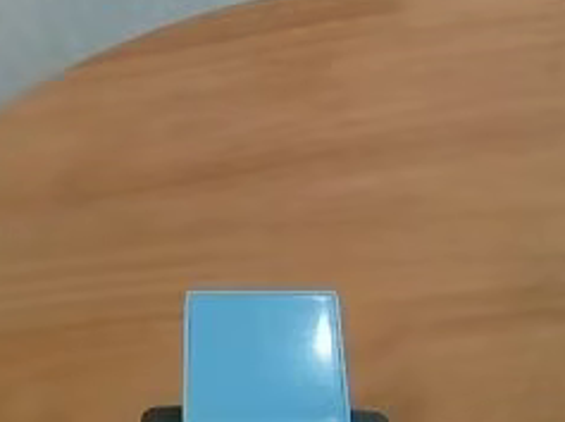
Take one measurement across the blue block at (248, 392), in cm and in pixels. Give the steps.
Real span: about 2.9 cm
Edge pixels: (184, 392), (346, 392)
Span in pixels = 346 - 184 = 162 px
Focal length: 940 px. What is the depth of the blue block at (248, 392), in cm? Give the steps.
Depth = focal length * real span / span in pixels = 940 * 2.9 / 162 = 16.8 cm
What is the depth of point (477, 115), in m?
0.457
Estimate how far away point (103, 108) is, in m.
0.542
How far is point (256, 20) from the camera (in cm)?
55.6
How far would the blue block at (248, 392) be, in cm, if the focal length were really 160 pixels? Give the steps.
Depth = focal length * real span / span in pixels = 160 * 2.9 / 162 = 2.9 cm
